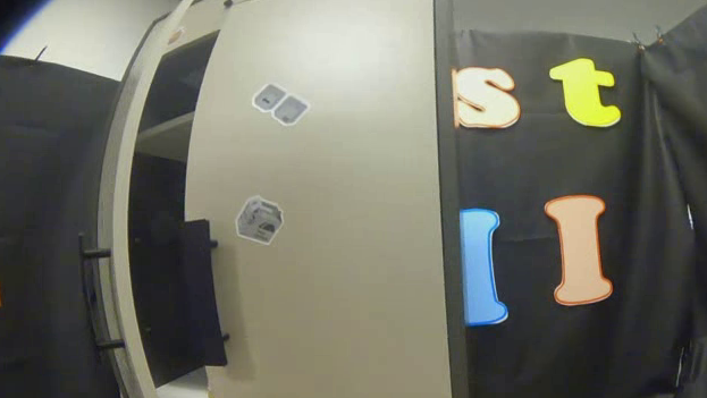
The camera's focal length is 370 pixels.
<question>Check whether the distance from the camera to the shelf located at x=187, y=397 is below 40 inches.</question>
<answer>Yes.</answer>
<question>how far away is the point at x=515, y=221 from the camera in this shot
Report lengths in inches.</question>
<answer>I'd estimate 31.9 inches.</answer>
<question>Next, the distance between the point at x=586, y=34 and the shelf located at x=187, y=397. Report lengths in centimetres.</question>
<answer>The distance is about 143.3 centimetres.</answer>
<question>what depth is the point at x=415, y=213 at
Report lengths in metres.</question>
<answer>Roughly 0.299 metres.</answer>
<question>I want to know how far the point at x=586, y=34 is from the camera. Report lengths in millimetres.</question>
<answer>Maybe 908 millimetres.</answer>
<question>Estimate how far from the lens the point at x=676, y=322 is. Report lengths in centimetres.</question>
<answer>Somewhere near 56.8 centimetres.</answer>
